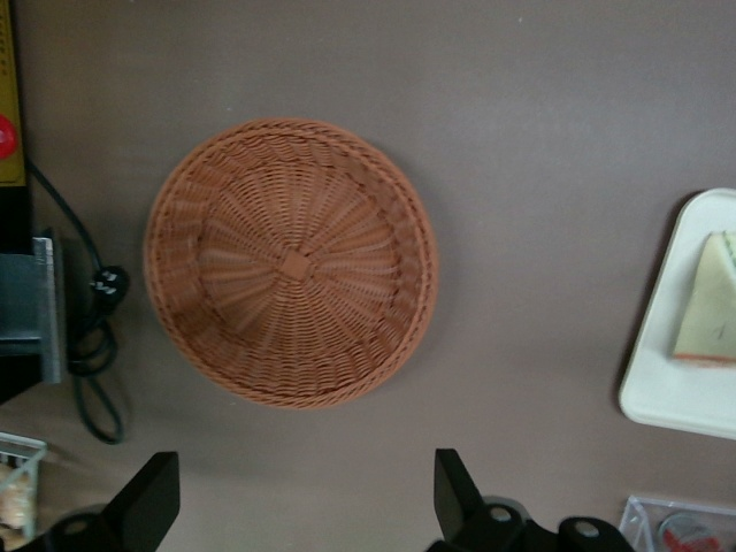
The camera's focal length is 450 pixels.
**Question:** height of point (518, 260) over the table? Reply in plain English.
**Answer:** Its height is 0 in.

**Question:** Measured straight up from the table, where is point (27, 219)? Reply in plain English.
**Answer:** It's 1 in up.

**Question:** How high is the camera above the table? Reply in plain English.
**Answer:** It's 19 in up.

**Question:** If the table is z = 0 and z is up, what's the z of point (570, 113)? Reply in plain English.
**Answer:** Its height is 0 in.

